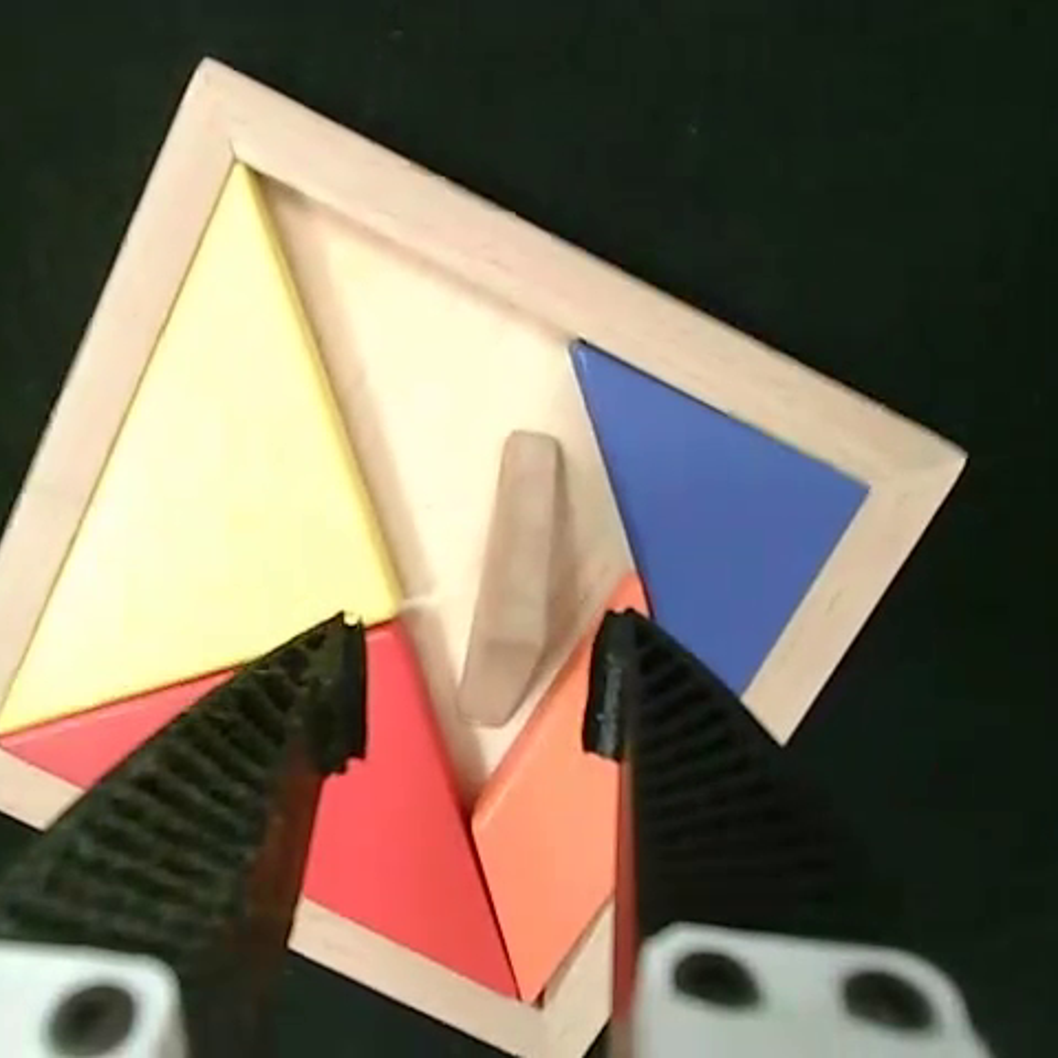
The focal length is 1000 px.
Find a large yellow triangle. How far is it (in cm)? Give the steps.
Pixel: (228, 534)
Edges: (115, 448), (388, 564)
Size in pixels = sqrt((388 - 115)^2 + (564 - 448)^2) = 297 px
True size ≈ 4.6 cm
Distance = focal length * true size / size in pixels = 1000 * 4.6 / 297 = 15.5 cm
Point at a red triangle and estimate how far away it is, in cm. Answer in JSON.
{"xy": [393, 865], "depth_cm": 16.7}
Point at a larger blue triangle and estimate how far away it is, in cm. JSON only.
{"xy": [737, 519], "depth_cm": 15.4}
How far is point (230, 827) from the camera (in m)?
0.093
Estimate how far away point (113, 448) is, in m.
0.157
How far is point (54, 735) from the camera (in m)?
0.165
